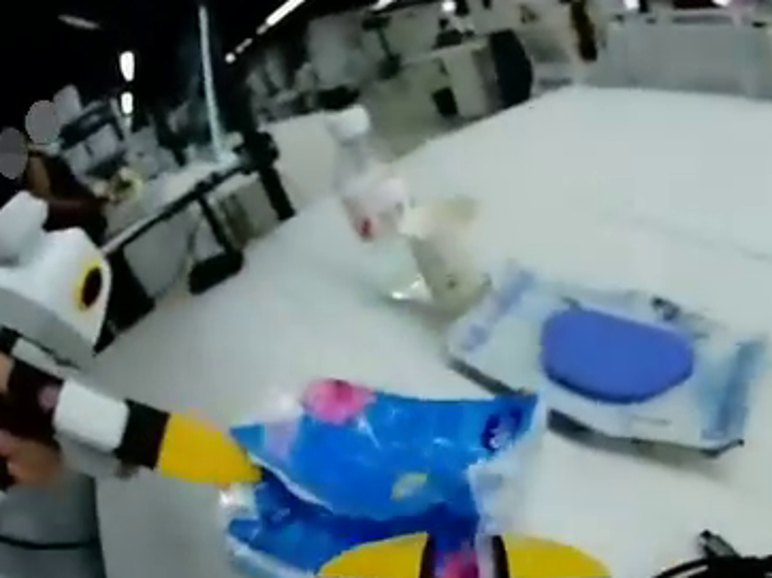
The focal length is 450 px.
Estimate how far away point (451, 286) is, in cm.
34.9
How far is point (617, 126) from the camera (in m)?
0.666
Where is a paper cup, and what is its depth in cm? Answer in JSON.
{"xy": [438, 227], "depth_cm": 33.0}
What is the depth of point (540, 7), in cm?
231.1
